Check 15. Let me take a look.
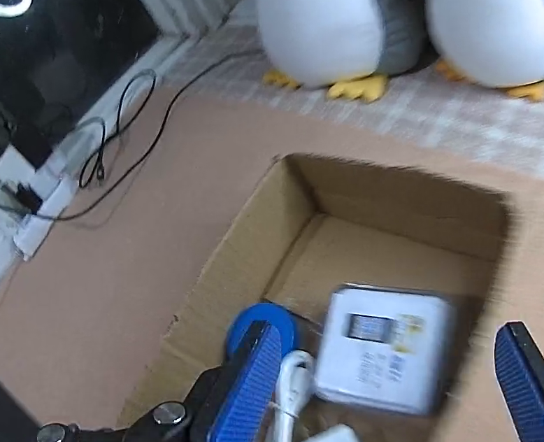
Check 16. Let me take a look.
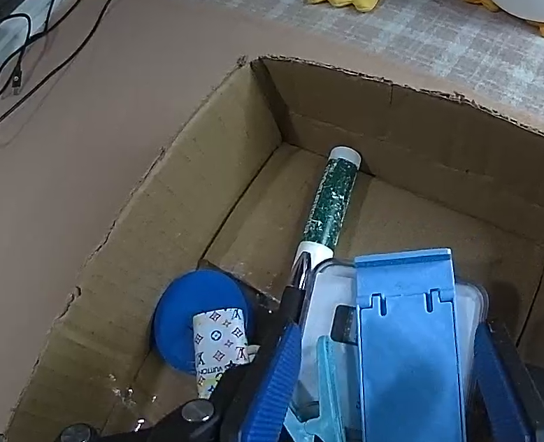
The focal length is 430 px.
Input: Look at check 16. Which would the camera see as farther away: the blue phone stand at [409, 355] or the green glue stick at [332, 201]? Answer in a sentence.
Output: Of the blue phone stand at [409, 355] and the green glue stick at [332, 201], the one with the larger depth is the green glue stick.
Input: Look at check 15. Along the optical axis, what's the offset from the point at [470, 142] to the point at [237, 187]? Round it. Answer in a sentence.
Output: The offset in depth of the point at [237, 187] relative to the point at [470, 142] is 10cm.
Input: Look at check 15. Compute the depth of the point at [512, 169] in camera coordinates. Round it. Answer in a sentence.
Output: The estimated depth of the point at [512, 169] from the camera is 28cm.
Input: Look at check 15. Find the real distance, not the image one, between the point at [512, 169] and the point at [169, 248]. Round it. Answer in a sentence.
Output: As the crow flies, the point at [512, 169] to the point at [169, 248] is 31cm.
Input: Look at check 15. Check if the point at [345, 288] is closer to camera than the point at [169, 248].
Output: Yes
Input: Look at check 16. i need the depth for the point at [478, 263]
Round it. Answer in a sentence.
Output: The picture puts the point at [478, 263] at a depth of 18cm.
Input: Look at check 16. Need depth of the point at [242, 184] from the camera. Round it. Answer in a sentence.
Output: In camera coordinates, the point at [242, 184] has a depth of 23cm.
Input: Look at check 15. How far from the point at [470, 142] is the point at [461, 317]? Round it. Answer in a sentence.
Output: The real-world distance between the point at [461, 317] and the point at [470, 142] is approximately 15cm.
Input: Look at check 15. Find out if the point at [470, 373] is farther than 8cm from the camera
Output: Yes
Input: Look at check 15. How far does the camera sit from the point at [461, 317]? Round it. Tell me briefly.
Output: The camera is separated from the point at [461, 317] by 23cm.
